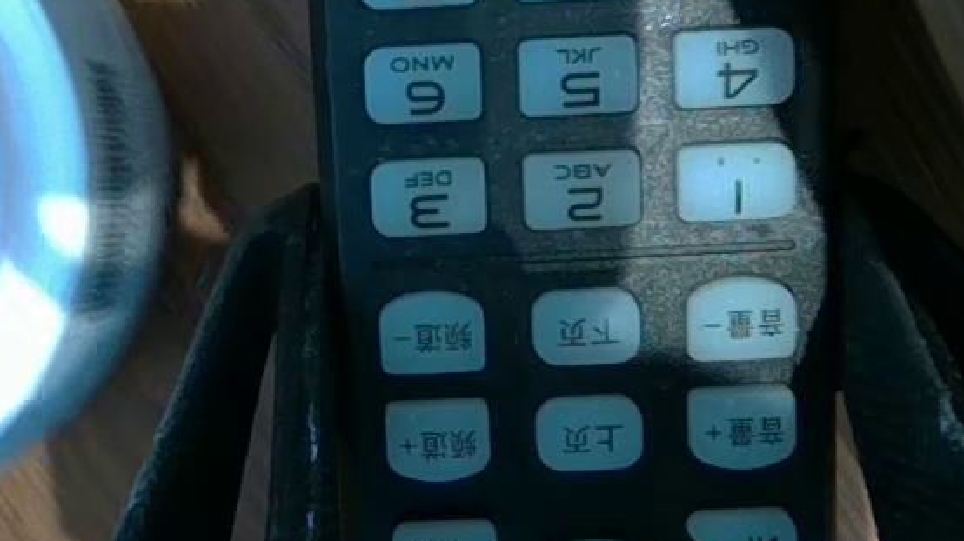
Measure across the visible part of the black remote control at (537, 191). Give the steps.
Real size ~ 4.5 cm
Edges: (326, 200), (829, 179)
Size in the image = sqrt((829 - 326)**2 + (200 - 179)**2) = 503 px
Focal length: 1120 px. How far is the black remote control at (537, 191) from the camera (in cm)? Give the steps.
Depth = focal length * real size / size in the image = 1120 * 4.5 / 503 = 10.0 cm
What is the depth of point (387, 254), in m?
0.102
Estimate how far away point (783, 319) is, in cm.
10.0
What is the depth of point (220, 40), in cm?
17.7
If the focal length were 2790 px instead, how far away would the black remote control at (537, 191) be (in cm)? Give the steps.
Depth = focal length * real size / size in the image = 2790 * 4.5 / 503 = 25.0 cm
